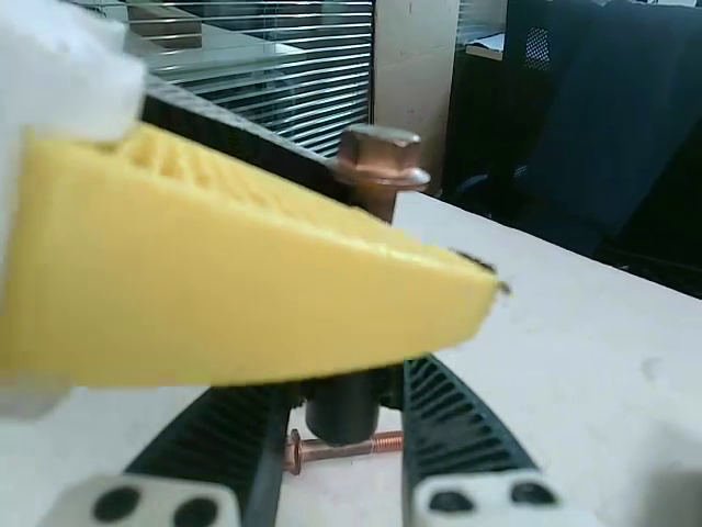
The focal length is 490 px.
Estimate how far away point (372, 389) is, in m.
0.121
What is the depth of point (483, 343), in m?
0.322
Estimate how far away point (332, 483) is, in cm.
22.8
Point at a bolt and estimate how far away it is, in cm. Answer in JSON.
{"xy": [376, 161], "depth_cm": 8.7}
